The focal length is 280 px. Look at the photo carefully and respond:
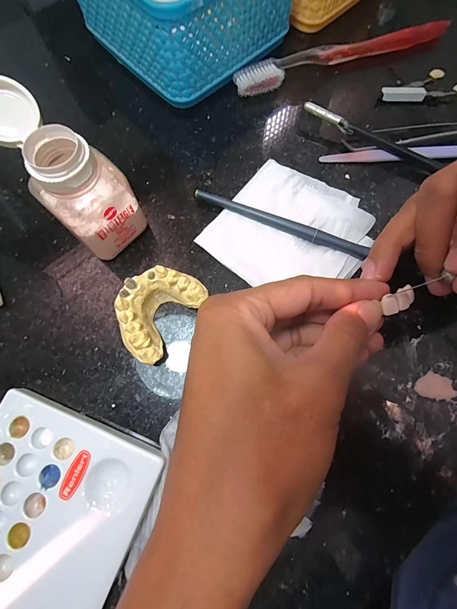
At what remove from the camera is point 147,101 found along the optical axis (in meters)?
0.222

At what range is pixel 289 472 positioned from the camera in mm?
85

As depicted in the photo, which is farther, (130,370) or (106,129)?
(106,129)

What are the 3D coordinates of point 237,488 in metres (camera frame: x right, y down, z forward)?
(0.003, 0.053, 0.081)

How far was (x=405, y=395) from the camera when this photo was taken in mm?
165

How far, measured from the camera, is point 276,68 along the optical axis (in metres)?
0.219

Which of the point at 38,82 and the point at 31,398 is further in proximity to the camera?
the point at 38,82

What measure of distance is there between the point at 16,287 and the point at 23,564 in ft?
0.480

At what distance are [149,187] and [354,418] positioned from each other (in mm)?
199

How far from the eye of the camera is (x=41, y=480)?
142 millimetres

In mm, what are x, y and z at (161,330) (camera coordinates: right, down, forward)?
(-41, 16, 174)

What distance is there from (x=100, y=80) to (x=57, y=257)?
0.155 metres

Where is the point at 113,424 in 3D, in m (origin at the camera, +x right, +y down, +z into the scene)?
(-0.065, 0.067, 0.159)

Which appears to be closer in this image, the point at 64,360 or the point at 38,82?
the point at 64,360

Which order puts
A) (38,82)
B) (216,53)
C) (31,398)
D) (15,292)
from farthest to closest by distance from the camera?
1. (38,82)
2. (216,53)
3. (15,292)
4. (31,398)

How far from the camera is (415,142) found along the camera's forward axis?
207 millimetres

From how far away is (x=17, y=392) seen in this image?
0.152 meters

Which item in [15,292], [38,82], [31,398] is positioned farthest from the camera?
[38,82]

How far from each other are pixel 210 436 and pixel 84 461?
94 millimetres

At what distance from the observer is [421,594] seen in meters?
0.276

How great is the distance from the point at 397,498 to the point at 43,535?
7.05 inches

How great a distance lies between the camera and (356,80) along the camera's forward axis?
228mm

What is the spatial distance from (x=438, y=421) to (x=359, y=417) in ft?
0.150
